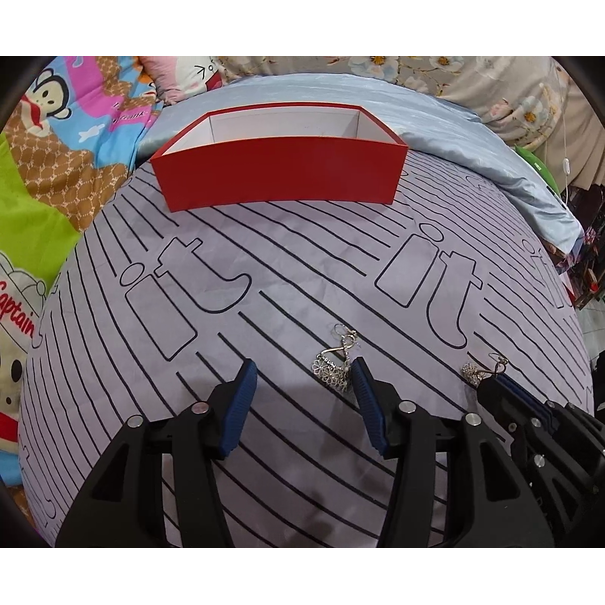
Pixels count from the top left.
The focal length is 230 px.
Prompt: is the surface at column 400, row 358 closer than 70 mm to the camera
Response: no

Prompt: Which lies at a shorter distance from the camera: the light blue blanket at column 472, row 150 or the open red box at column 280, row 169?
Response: It looks like the open red box is nearer.

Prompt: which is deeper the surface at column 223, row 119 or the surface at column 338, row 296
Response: It's the surface at column 223, row 119.

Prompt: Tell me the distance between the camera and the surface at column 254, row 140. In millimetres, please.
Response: 146 mm, roughly.

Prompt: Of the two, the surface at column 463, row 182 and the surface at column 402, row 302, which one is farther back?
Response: The surface at column 463, row 182 is farther.

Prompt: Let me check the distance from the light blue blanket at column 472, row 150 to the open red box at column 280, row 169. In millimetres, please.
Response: That's roughly 411 mm.

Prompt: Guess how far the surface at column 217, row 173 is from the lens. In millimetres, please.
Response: 170 mm or so.

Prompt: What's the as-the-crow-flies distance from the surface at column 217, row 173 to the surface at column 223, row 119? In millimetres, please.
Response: Somewhere around 184 mm.

